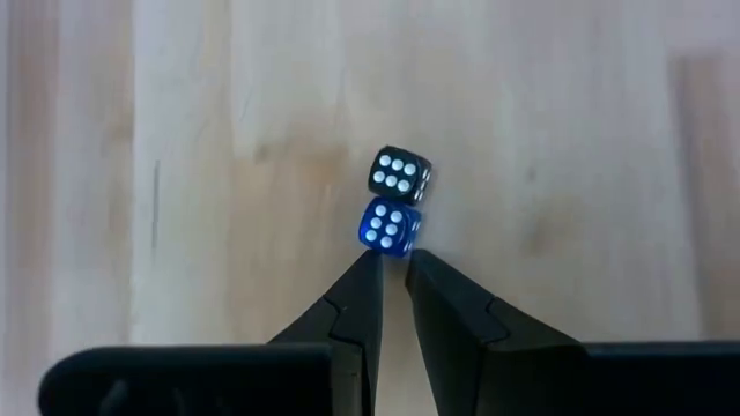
Tell me how far into the scene the surface at [211, 68] sits, measured from the camera. (in meters) ~0.135 metres
How far into the scene is the tiny blue die located at [390, 225], counting from the camera, in meters? ~0.104 metres
i need the depth for the tiny black die located at [400, 173]
(in meters) ~0.104 metres
How far does the surface at [289, 205] lie from the point of view of this shot, in meters? ~0.122 metres
how far away is the surface at [93, 316] from the camera in this shot
(in meters) ~0.141 metres
